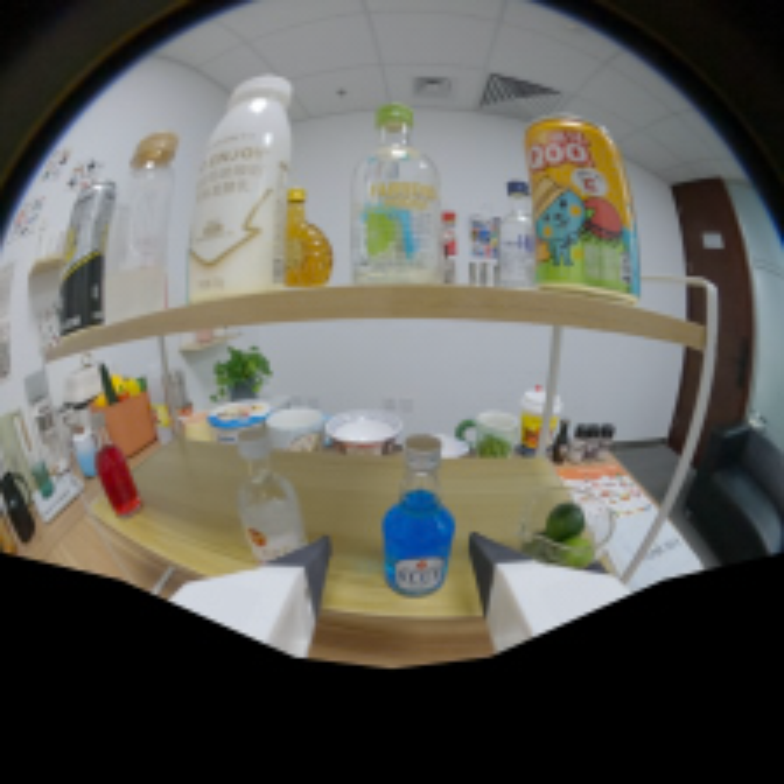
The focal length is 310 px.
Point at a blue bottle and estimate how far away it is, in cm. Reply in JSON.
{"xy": [418, 540], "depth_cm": 14.3}
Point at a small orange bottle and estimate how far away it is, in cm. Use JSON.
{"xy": [306, 243], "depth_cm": 21.0}
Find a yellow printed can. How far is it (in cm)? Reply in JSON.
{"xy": [579, 204], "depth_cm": 8.7}
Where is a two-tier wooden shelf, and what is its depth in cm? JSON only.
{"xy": [404, 313], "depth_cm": 9.3}
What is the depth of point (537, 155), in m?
0.09
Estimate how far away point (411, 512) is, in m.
0.15
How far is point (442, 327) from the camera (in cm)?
189.5
